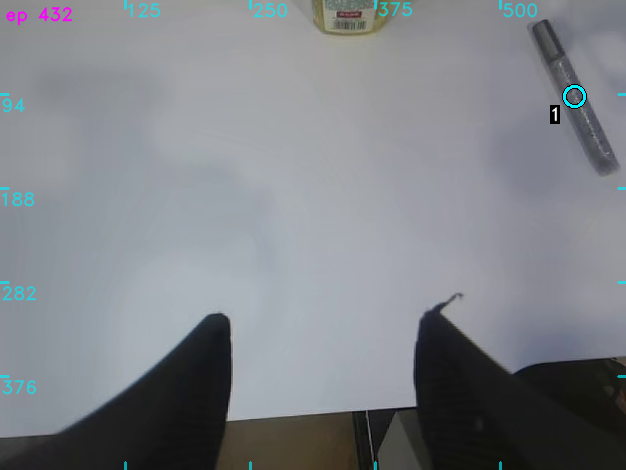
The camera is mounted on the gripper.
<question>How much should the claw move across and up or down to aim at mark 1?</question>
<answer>197 mm right and 27 mm up.</answer>
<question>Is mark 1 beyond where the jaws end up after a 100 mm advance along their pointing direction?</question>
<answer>yes</answer>
